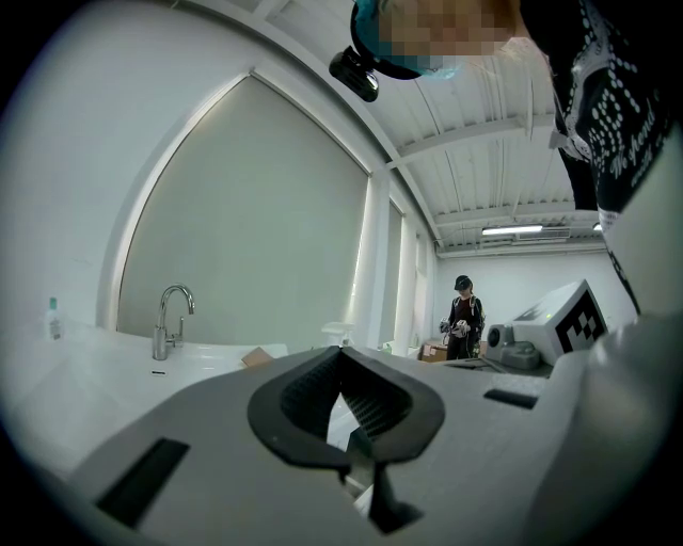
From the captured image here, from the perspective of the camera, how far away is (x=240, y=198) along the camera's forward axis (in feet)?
2.43

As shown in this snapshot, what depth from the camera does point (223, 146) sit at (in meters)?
0.64

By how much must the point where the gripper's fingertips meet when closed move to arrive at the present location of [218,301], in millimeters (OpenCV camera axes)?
(-586, 99, 549)

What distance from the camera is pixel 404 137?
1460mm

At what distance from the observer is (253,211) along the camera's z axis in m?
0.80

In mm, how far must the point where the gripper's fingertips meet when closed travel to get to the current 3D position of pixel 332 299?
1149

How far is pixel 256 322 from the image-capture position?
0.80 metres

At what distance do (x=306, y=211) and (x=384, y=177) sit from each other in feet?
3.75

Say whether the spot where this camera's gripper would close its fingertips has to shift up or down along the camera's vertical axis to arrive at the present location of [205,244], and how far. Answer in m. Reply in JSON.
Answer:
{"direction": "up", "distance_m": 0.170}

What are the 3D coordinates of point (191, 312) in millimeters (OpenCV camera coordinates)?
(-413, 122, 350)

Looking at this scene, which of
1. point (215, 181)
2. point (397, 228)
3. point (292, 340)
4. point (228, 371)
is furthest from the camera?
point (397, 228)

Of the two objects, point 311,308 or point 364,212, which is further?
point 364,212

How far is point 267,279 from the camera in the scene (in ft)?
2.82

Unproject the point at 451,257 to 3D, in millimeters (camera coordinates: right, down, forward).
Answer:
(2617, -281, 3256)

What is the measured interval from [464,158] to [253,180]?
2341mm

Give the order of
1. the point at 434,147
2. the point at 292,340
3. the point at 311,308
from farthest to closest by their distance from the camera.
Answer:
the point at 434,147, the point at 311,308, the point at 292,340

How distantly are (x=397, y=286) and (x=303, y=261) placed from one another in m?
1.55

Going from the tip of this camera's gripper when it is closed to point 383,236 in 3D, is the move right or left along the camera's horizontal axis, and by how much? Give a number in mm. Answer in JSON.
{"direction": "right", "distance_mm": 442}

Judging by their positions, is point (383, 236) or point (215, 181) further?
point (383, 236)

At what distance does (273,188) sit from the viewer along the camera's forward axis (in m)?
0.88

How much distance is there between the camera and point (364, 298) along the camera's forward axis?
1409 millimetres

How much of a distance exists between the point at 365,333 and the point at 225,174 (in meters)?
1.49

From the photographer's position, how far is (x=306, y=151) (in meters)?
1.07

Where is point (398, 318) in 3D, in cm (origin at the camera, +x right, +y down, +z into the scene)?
(83.9, 68.3, 211.6)

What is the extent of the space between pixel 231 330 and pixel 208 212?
590 millimetres

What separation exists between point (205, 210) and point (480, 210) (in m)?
3.60
